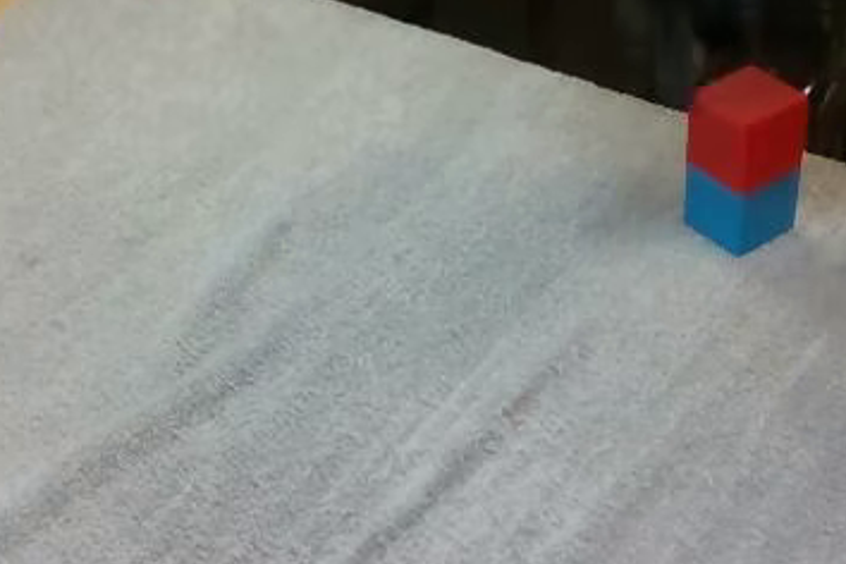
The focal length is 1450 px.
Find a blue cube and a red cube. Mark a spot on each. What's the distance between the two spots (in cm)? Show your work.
Blue cube: pixel (742, 223), depth: about 70.6 cm
Red cube: pixel (746, 139), depth: about 66.3 cm
Gap across the image: about 3.6 cm
Depth gap = 70.6 - 66.3 = 4.3 cm
Distance = sqrt(gap across the image^2 + depth gap^2) = sqrt(3.6^2 + 4.3^2) = 5.6 cm
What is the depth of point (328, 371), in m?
0.67
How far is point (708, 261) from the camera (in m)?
0.73
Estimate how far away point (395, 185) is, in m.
0.79
